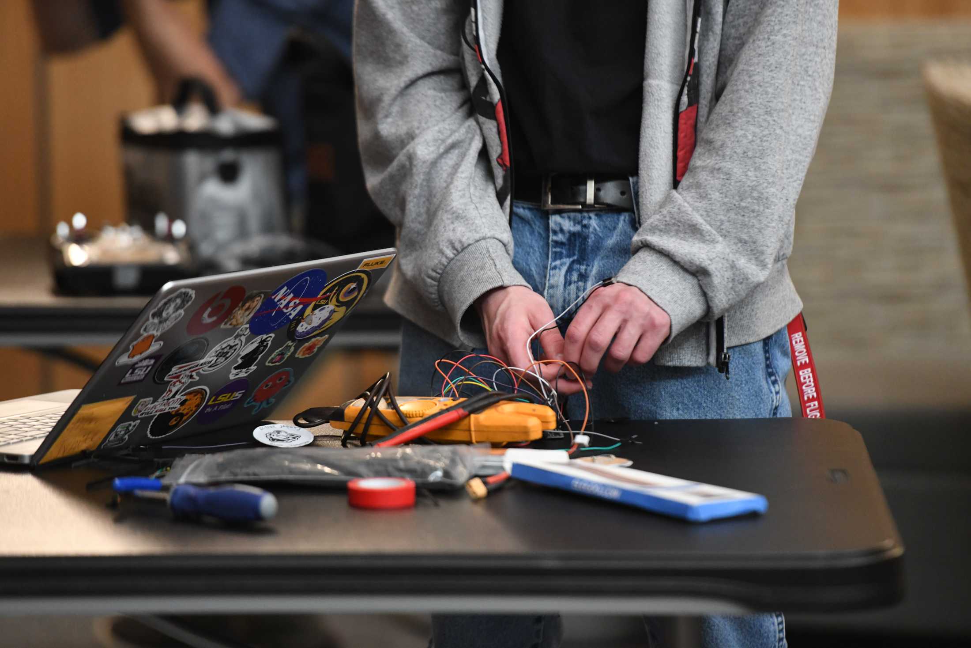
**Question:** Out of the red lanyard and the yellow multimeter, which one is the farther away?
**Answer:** The red lanyard

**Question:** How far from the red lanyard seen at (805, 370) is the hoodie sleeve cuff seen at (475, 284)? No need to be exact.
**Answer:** 1 ft

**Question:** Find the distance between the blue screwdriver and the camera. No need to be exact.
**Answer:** 3 ft

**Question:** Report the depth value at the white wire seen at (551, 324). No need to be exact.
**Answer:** 4 ft

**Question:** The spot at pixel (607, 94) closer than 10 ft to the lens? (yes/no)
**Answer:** Yes

